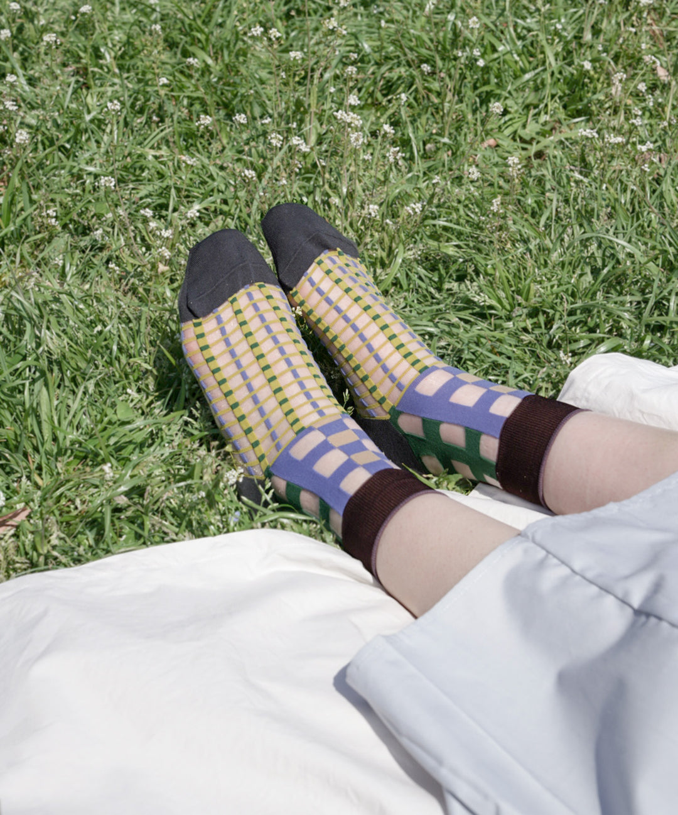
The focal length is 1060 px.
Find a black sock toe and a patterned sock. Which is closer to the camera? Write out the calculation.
Black sock toe: at (299, 240), depth ~ 99.1 cm
Patterned sock: at (279, 394), depth ~ 89.4 cm
Depths: 89.4 < 99.1
Closer: patterned sock
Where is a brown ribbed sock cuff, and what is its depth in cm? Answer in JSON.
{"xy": [529, 445], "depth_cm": 80.1}
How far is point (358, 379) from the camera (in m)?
0.942
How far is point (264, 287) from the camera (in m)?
0.961
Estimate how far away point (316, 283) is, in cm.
98.4
